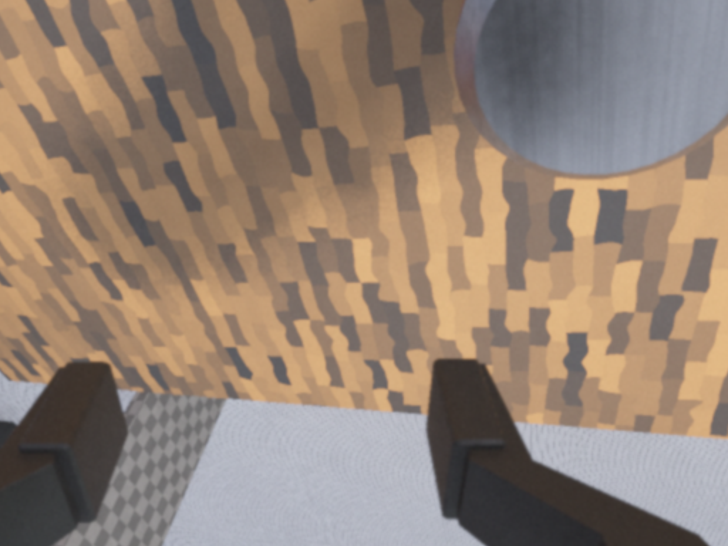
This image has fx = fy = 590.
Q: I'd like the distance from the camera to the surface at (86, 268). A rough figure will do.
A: 390 millimeters
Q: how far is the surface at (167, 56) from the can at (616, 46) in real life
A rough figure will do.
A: 223 millimeters
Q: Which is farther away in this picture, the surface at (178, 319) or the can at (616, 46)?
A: The surface at (178, 319)
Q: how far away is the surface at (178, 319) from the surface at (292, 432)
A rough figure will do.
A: 1723 millimeters
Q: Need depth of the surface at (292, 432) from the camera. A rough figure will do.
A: 2042 millimeters
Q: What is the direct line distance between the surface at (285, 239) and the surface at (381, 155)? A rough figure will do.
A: 83 millimeters
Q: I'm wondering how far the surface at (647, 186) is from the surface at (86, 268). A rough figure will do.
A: 340 millimeters
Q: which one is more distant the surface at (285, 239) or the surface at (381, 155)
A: The surface at (285, 239)
